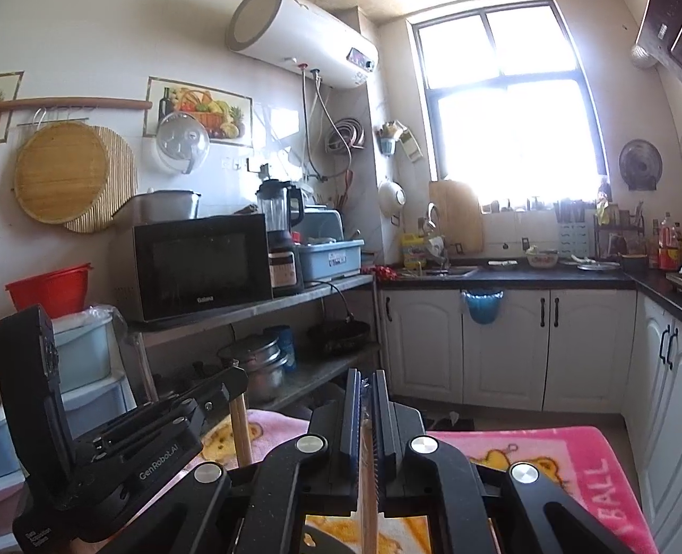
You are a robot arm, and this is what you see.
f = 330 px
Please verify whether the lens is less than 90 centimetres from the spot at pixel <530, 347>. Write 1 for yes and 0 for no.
0
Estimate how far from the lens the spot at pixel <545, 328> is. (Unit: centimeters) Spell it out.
one hundred eighteen centimetres
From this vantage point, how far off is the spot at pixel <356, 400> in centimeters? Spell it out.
ten centimetres
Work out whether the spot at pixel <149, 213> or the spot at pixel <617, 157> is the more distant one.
the spot at pixel <617, 157>
